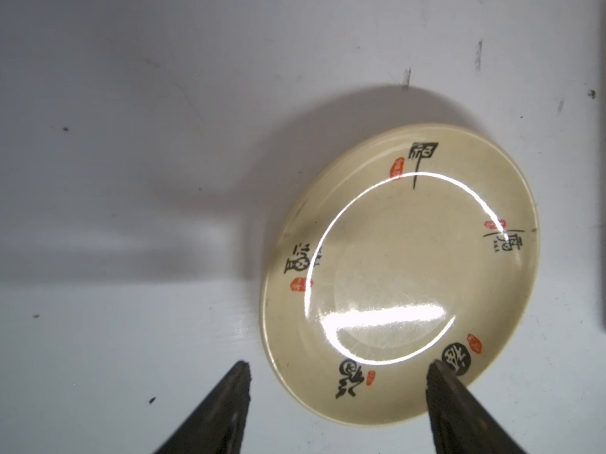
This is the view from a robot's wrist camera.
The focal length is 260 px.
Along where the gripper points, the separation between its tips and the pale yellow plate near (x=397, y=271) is 0.05 meters.
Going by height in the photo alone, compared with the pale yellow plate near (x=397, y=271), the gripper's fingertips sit lower.
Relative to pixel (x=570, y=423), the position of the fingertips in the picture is higher.
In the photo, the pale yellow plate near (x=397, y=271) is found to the right of the gripper.
